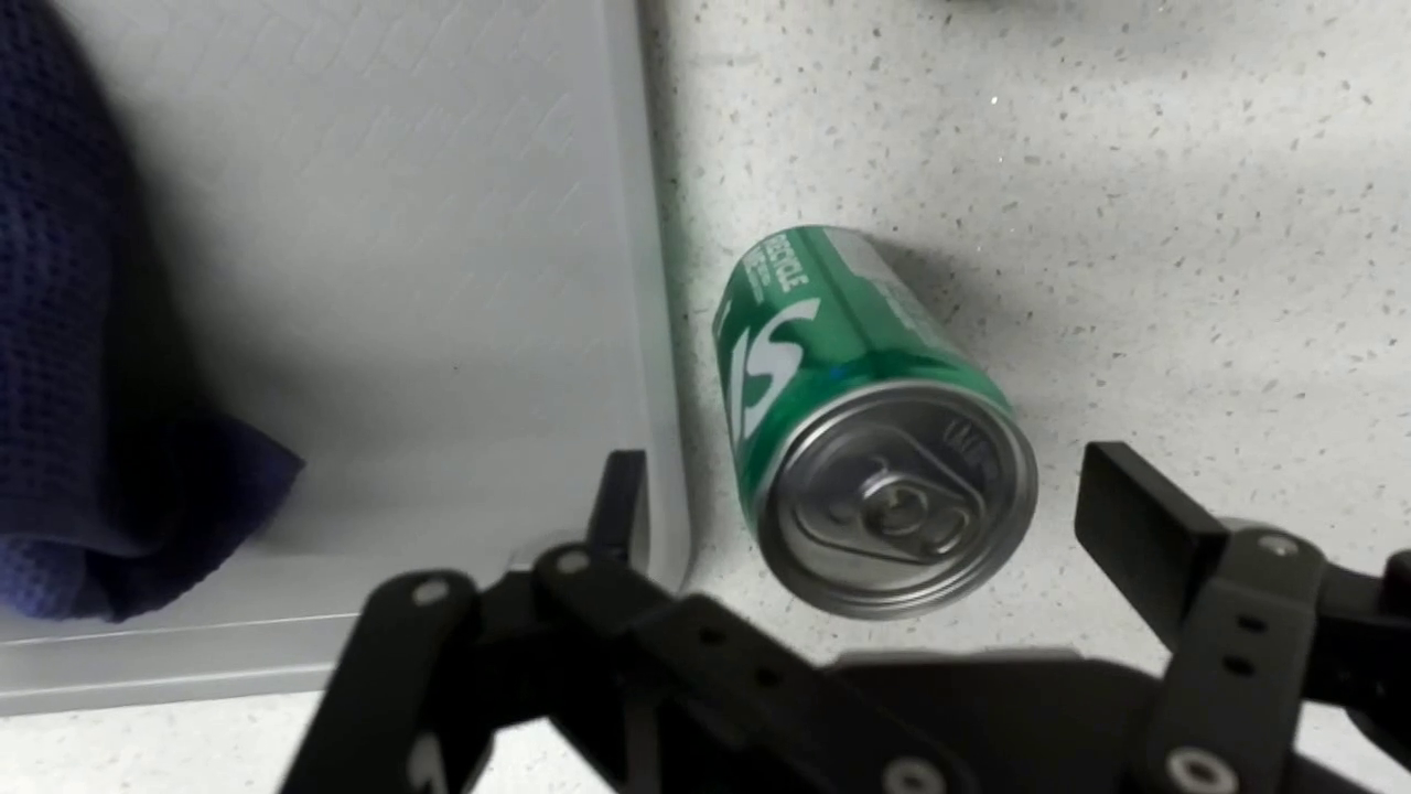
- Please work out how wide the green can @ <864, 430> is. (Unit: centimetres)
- Probably around 4.9 centimetres.
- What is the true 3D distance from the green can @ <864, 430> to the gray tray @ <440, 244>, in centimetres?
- roughly 14.3 centimetres
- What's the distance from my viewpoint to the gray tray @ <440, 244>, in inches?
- Roughly 9.0 inches.
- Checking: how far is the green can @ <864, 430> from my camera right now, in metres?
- I'd estimate 0.144 metres.
